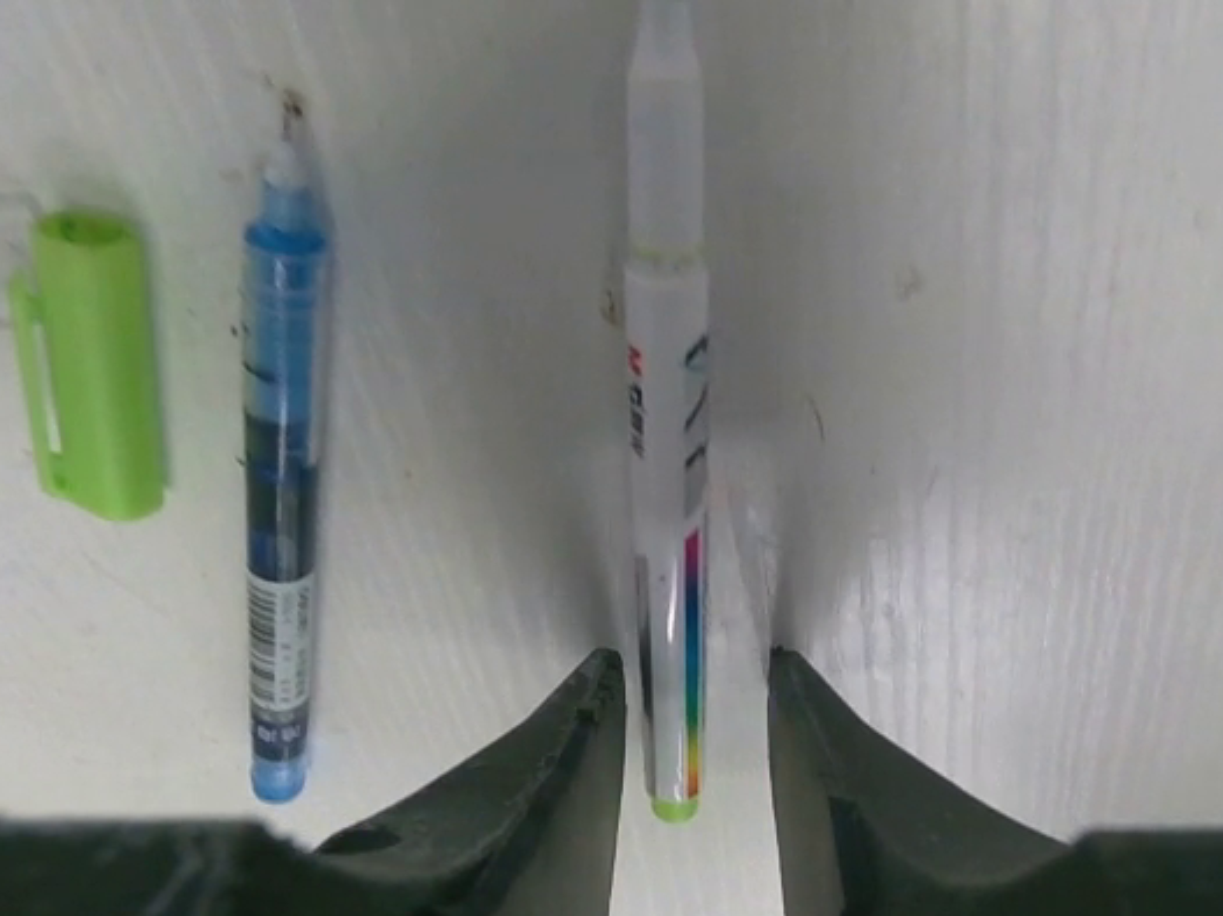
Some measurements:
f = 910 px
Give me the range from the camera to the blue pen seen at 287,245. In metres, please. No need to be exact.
It's about 0.11 m away.
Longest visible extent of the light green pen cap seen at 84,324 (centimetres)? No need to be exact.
Looks like 4 cm.
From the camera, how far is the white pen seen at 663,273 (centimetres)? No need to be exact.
The depth is 11 cm.
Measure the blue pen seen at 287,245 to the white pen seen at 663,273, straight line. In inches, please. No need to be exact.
approx 2 in
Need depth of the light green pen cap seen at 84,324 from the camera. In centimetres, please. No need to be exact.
I'd estimate 11 cm.
